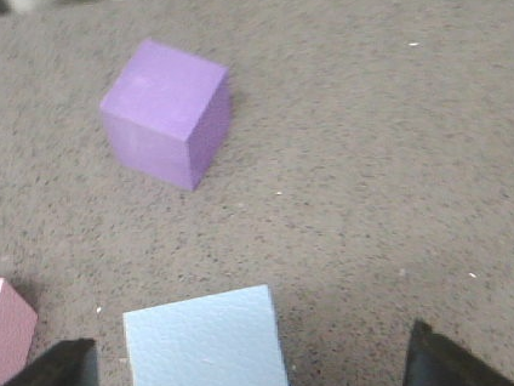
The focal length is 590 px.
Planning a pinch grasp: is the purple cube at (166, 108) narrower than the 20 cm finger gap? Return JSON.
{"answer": true}
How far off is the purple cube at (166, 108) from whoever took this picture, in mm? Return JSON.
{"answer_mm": 355}
